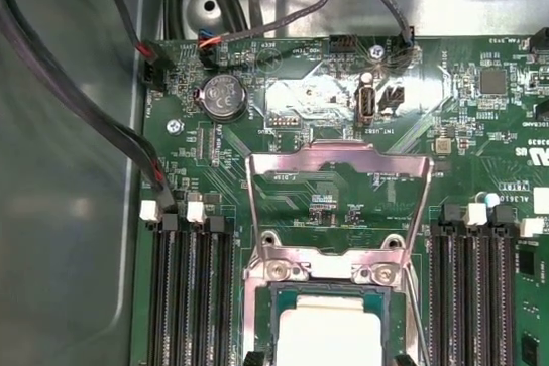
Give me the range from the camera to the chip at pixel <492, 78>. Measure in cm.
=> 17.9
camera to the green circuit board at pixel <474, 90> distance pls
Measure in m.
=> 0.180
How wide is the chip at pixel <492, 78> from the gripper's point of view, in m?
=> 0.011
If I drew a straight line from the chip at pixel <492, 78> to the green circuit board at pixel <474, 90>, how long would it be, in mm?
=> 10
